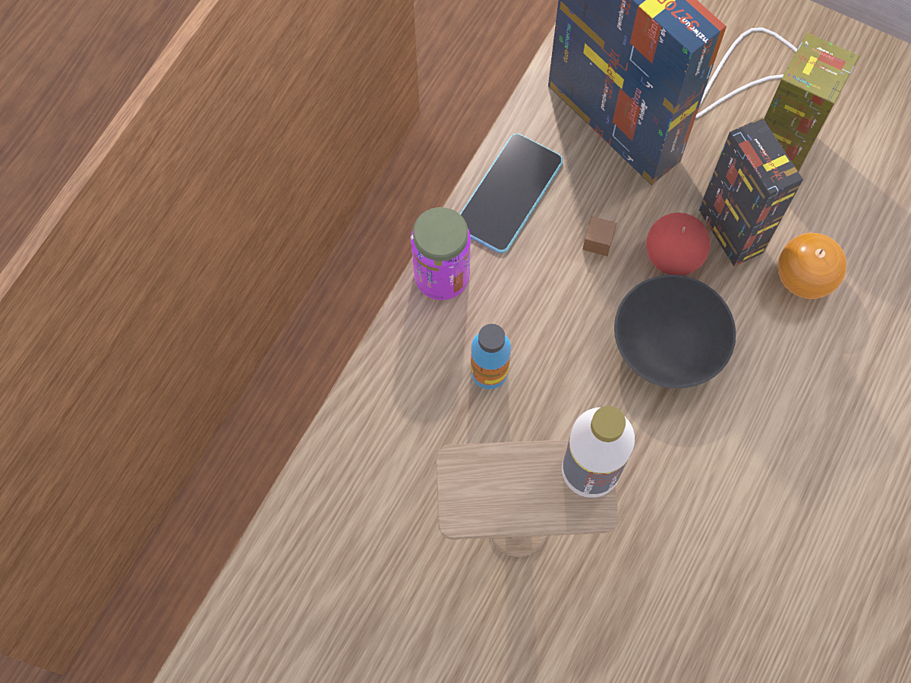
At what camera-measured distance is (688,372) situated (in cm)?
150.2

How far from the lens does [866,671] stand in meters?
1.389

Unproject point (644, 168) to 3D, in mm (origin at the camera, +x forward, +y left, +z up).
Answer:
(1584, -237, 217)

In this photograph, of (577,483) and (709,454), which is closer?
(577,483)

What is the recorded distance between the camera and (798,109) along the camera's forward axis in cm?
146.9

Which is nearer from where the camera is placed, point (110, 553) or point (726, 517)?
point (726, 517)

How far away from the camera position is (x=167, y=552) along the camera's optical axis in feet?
7.428

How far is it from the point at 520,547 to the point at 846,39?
2.667 ft

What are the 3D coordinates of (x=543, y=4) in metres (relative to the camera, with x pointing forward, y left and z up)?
(2.669, -0.187, 0.713)

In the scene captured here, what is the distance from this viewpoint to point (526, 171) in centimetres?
159.8

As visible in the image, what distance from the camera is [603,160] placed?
5.289ft

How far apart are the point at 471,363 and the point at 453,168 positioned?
3.682ft

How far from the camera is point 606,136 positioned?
1.611m

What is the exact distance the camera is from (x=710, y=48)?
135.1 cm

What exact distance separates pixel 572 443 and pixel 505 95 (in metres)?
1.552

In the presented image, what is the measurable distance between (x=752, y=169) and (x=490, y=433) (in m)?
0.425

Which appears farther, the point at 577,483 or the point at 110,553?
the point at 110,553

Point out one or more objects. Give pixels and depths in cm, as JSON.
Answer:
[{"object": "bowl", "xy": [675, 331], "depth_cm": 152.6}]
